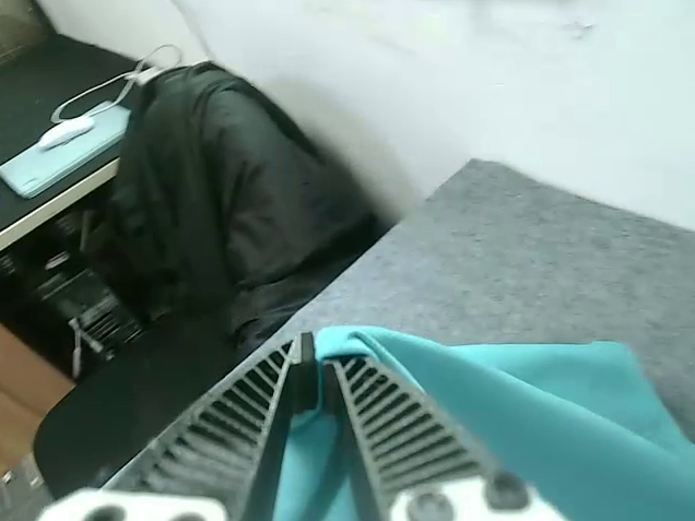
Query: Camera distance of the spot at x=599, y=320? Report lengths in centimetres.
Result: Roughly 45 cm from the viewpoint.
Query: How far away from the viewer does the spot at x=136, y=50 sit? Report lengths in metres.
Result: Looks like 1.27 m.
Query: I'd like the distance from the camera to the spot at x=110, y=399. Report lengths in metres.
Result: It's about 1.00 m away.
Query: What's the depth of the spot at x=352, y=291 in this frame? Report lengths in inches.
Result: I'd estimate 22 in.
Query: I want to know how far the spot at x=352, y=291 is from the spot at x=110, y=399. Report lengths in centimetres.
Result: ~71 cm
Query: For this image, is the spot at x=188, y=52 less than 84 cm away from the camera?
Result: No.
